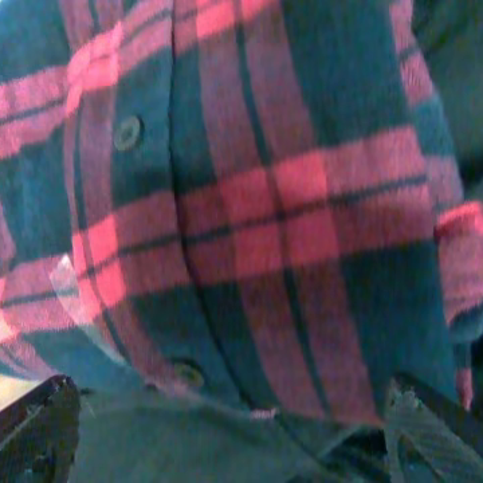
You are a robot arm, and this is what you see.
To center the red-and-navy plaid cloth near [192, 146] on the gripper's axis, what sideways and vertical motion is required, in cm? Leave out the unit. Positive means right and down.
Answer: (-0.7, -4.2)
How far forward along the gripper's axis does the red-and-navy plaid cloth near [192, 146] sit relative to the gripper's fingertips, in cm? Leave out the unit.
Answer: 5.1
